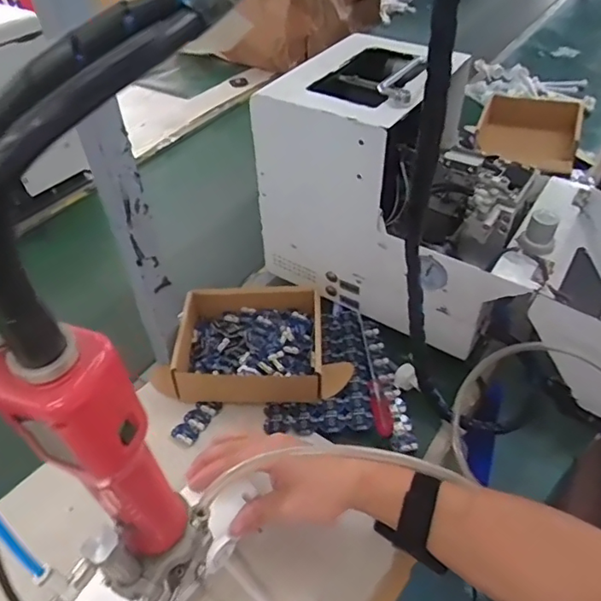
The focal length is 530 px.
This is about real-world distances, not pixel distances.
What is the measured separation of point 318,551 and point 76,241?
70.4 cm

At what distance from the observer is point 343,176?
1.861 ft

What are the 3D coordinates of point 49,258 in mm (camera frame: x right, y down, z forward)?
(-445, -75, 934)

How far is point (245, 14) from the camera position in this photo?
1173 millimetres

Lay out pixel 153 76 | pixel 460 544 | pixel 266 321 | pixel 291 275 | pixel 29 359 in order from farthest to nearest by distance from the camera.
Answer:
pixel 153 76, pixel 291 275, pixel 266 321, pixel 460 544, pixel 29 359

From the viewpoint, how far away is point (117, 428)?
19.6cm

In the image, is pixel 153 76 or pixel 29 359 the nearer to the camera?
pixel 29 359

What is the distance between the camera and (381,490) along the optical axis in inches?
16.81

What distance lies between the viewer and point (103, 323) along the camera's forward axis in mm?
1017

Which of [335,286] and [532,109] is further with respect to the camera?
[532,109]

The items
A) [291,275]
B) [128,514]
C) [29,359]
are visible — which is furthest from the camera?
[291,275]

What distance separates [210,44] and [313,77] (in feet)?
2.698

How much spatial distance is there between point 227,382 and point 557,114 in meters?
0.852

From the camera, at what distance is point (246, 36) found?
1.204 meters

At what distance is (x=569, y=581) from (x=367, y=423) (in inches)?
9.41

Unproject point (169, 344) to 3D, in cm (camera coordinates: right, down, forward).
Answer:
(-15.4, 5.1, 62.0)

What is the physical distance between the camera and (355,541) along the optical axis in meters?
0.492

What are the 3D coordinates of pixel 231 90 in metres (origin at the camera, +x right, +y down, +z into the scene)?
(-0.157, -0.480, 1.200)

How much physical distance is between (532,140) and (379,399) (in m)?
0.751

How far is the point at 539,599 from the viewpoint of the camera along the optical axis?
39.1 centimetres

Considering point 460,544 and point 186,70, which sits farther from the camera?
point 186,70

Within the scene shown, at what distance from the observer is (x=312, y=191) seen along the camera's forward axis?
609 millimetres

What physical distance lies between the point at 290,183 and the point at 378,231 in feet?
0.393
